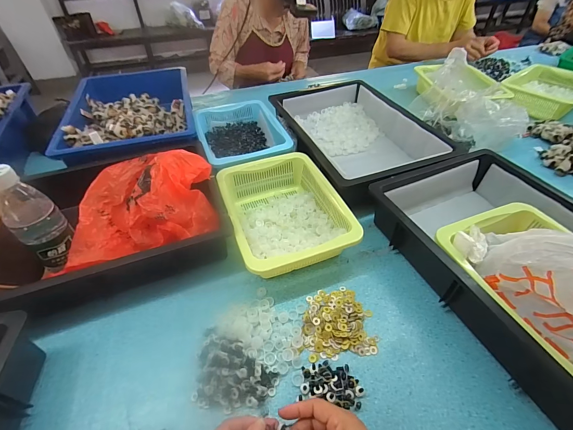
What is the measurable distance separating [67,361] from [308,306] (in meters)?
0.360

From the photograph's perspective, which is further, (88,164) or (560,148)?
(560,148)

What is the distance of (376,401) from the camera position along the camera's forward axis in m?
0.386

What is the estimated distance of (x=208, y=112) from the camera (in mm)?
870

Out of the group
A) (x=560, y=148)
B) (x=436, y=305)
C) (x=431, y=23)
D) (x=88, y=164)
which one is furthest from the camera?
(x=431, y=23)

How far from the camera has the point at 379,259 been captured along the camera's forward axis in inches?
21.68

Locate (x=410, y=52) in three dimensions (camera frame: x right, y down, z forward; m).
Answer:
(0.594, -0.779, 1.409)

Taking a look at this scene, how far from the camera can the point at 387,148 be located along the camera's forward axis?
803 millimetres

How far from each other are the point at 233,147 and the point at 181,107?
0.194 meters

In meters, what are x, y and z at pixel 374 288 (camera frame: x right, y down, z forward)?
(0.152, 0.127, 0.505)

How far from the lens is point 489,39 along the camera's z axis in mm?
1264

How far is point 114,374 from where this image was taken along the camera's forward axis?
1.347 feet

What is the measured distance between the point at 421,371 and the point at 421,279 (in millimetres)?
156

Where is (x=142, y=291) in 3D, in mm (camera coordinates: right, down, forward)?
(-248, 132, 506)

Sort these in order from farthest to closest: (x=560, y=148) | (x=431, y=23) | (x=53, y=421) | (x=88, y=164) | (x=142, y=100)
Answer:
(x=431, y=23) > (x=142, y=100) > (x=560, y=148) > (x=88, y=164) > (x=53, y=421)

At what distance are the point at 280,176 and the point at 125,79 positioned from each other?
0.711m

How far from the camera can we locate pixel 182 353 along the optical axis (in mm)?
430

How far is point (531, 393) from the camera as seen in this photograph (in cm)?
37.7

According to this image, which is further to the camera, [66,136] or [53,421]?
[66,136]

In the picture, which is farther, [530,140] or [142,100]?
[142,100]

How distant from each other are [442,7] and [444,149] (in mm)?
1164

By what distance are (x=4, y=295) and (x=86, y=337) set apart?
4.71 inches

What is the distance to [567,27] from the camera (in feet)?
5.965
